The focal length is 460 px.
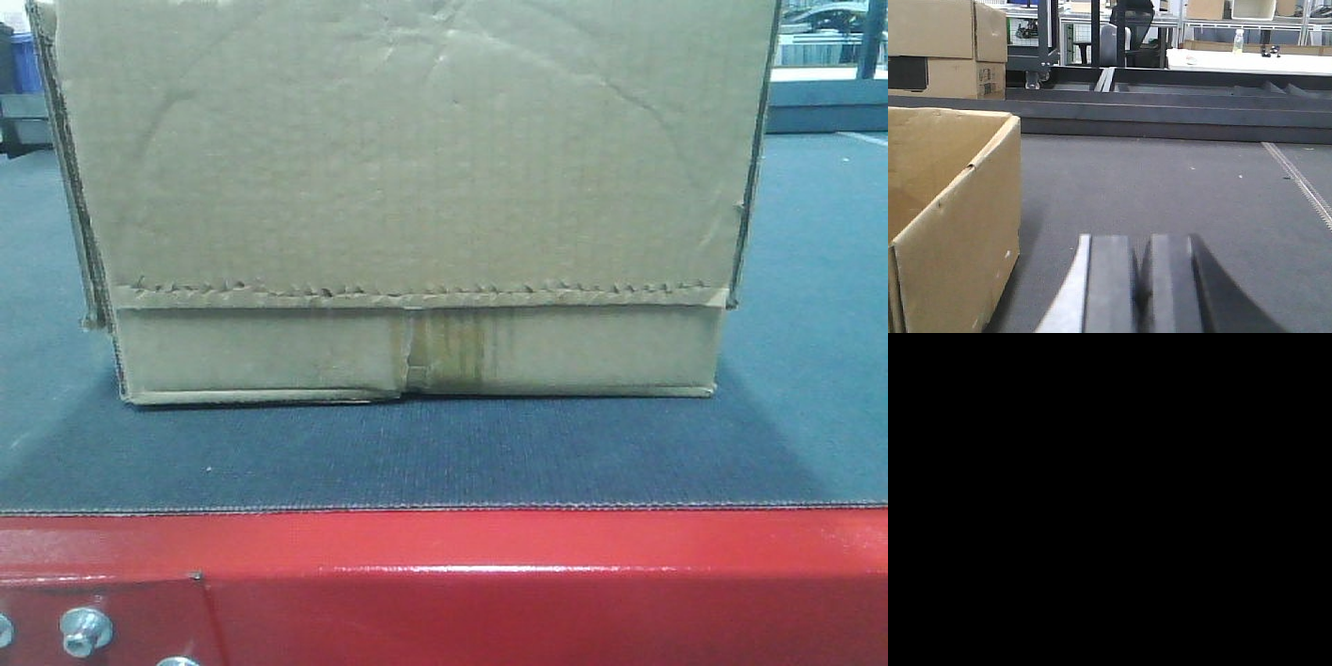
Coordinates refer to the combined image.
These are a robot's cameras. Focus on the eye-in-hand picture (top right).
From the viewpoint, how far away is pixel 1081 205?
2.480 feet

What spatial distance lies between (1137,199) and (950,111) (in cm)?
34.1

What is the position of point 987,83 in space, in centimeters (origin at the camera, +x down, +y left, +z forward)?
(-20.2, 29.9, 114.7)

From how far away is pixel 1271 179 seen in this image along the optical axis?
0.850 m

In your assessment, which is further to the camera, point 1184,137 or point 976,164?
point 1184,137

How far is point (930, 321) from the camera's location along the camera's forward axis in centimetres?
34.1

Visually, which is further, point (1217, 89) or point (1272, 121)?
point (1217, 89)

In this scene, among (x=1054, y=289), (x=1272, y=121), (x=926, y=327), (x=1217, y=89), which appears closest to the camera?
(x=926, y=327)

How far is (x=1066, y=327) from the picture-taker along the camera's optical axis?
82mm

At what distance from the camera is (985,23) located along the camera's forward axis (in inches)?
43.22

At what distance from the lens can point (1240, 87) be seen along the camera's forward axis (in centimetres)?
176.0

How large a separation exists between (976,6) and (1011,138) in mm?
646

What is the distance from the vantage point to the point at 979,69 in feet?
3.605

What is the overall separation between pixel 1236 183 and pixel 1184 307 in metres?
0.775

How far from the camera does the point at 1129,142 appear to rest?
1.023 metres

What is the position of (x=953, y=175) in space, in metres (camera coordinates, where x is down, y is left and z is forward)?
(0.010, 0.193, 0.591)

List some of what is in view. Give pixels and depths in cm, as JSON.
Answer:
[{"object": "open-topped carton", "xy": [919, 221], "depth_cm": 31.0}]
